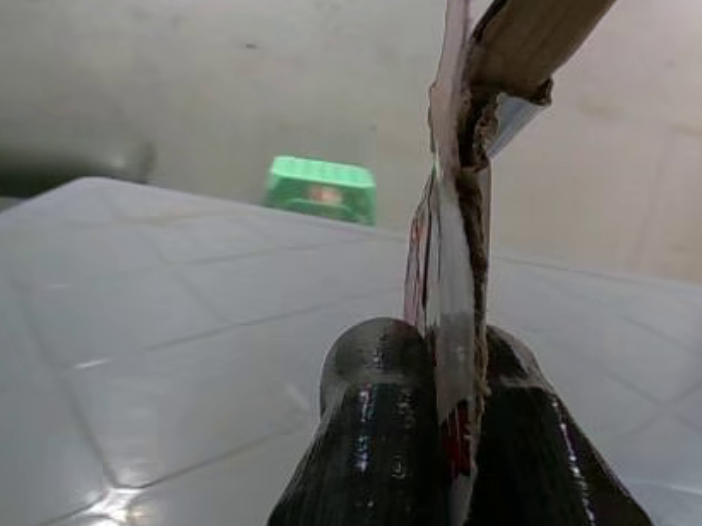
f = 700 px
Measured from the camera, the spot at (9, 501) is 27.4 cm away.
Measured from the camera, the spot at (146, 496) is 28.9 cm away.
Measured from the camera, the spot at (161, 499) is 28.8 cm away.
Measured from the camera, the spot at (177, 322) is 45.9 cm away.
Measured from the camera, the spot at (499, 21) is 7.2 cm away.
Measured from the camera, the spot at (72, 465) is 30.1 cm away.
